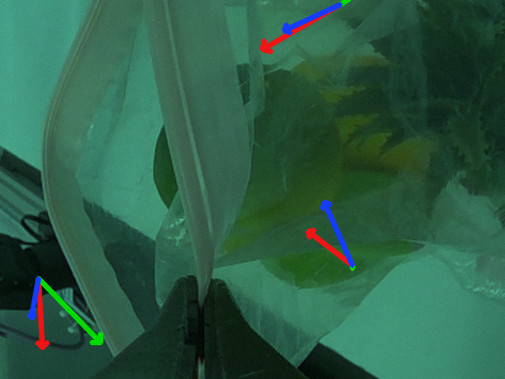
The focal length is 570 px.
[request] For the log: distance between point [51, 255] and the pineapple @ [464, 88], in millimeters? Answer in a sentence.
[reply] The pineapple @ [464, 88] lies at a distance from point [51, 255] of about 575 millimetres.
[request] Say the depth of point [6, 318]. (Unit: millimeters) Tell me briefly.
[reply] The distance between the lens and point [6, 318] is 953 millimetres.
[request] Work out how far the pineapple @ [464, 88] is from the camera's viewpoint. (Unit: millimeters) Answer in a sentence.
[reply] The distance between the lens and the pineapple @ [464, 88] is 219 millimetres.
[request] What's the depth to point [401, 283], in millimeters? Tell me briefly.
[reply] The depth at point [401, 283] is 405 millimetres.
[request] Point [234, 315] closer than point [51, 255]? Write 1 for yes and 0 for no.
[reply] 1
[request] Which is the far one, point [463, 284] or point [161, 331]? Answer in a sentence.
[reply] Comparing how far point [463, 284] and point [161, 331] are from the camera, the farther is point [463, 284].
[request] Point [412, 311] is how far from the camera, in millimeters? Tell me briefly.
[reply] Point [412, 311] appears at a camera distance of 403 millimetres.
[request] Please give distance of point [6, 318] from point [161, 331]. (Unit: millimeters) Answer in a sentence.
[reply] Taking depth into account, point [6, 318] and point [161, 331] are 966 millimetres apart.
